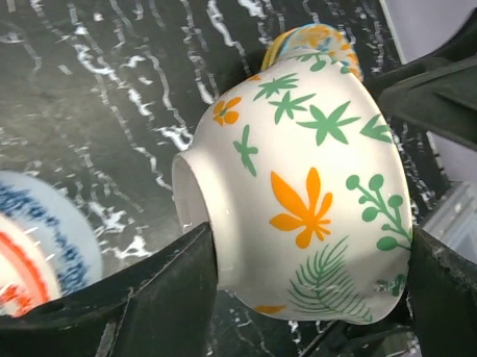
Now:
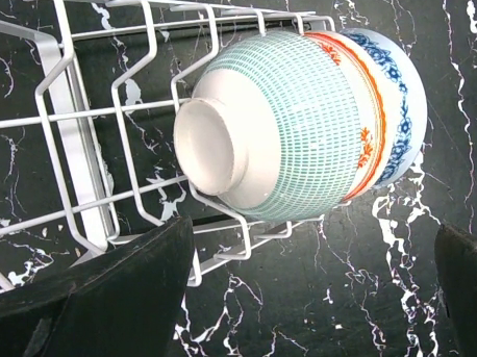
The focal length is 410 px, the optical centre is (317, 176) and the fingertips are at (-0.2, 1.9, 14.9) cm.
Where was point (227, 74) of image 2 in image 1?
out of view
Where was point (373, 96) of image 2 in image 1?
[8, 252]
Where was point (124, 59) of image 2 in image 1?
out of view
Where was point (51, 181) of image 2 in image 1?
out of view
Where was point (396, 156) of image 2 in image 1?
[75, 281]
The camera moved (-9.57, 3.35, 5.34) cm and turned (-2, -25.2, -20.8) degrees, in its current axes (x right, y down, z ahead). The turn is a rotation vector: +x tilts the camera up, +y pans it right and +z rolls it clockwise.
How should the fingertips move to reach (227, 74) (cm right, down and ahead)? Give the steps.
Same point in image 1: out of view, so can't triangulate
Depth by eye ~ 20.2 cm
Right of the camera = (x - centre x) * depth / focal length = (227 - 317) * 20.2 / 410 = -4.4 cm
Down from the camera = (y - centre y) * depth / focal length = (74 - 176) * 20.2 / 410 = -5.0 cm
From the fingertips = (right, down, depth) - fingertips = (-4.4, -5.0, 20.2) - (-0.2, 1.9, 14.9) = (-4.2, -6.9, 5.3) cm
Would the fingertips close on that exact spot? no
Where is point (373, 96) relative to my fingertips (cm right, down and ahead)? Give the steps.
Same point in image 1: (8, 252)
Lens distortion: small
With the camera's turn undone = (8, 252) rotated by (2, 25.2, 20.8) degrees = (226, 161)
Shift in x = 226 - 373 = -147 px
Pixels from centre = 226 - 317 = -91 px
Depth = (focal length * move right - pixels from centre * move ahead) / shift = (410 * (-9.57) - (-91) * 5.34) / (-147) = (-3923.7 - (-485.94)) / (-147) = -3437.76 / (-147) = 23.4 cm
Right of the camera = (x - centre x) * depth / focal length = (373 - 317) * 23.4 / 410 = 3.2 cm
Down from the camera = (y - centre y) * depth / focal length = (96 - 176) * 23.4 / 410 = -4.6 cm
From the fingertips = (right, down, depth) - fingertips = (3.2, -4.6, 23.4) - (-0.2, 1.9, 14.9) = (3.4, -6.5, 8.5) cm
Would the fingertips close on that exact spot? no
